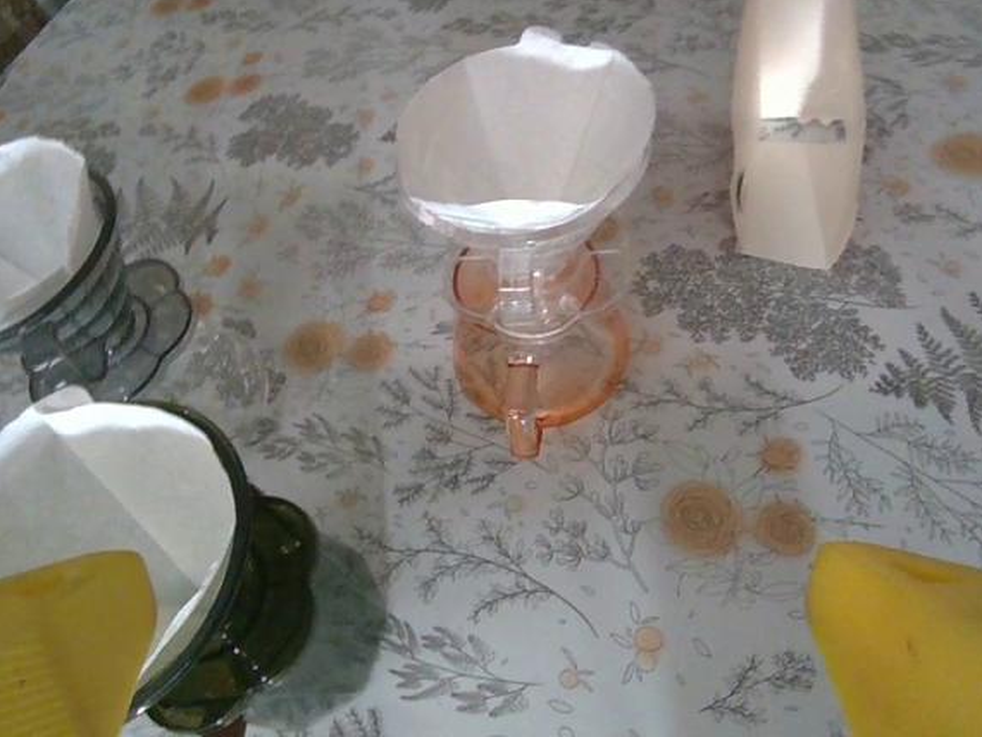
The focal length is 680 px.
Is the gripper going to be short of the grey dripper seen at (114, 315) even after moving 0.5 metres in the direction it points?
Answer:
no
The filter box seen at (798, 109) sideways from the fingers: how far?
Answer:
right 0.173 metres
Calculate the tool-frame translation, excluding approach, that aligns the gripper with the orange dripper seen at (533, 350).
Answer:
right 0.030 metres, down 0.078 metres
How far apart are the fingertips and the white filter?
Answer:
around 0.236 metres
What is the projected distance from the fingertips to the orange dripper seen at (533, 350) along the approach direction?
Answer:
around 0.221 metres
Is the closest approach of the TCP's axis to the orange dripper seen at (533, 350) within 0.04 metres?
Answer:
no
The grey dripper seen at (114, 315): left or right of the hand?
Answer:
left
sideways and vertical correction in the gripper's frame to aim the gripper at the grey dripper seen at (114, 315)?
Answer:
left 0.169 metres, down 0.059 metres
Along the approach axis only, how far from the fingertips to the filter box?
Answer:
around 0.296 metres
